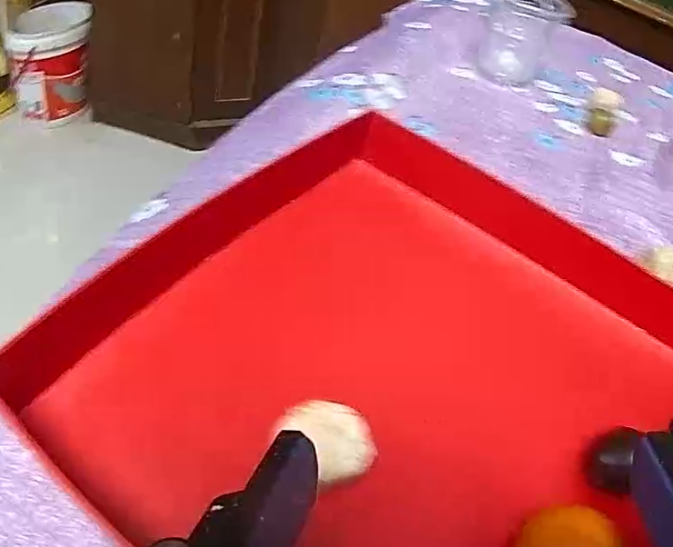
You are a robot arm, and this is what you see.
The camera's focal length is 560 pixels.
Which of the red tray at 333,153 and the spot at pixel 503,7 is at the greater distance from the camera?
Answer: the spot at pixel 503,7
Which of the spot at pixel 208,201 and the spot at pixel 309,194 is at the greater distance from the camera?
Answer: the spot at pixel 309,194
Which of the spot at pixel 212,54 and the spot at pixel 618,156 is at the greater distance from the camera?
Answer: the spot at pixel 212,54
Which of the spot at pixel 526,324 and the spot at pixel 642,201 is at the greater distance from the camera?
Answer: the spot at pixel 642,201
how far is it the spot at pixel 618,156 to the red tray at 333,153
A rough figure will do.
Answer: roughly 10 inches
